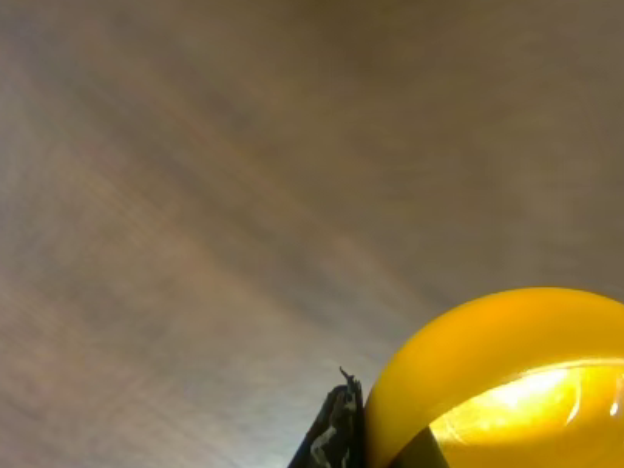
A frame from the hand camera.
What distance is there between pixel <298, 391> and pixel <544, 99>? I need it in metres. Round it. 0.15
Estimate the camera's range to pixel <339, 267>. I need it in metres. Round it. 0.18
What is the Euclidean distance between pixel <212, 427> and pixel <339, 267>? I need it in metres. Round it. 0.08
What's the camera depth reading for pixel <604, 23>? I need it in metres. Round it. 0.18
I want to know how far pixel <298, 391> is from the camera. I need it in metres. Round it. 0.19
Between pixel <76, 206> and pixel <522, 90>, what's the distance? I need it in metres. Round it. 0.16
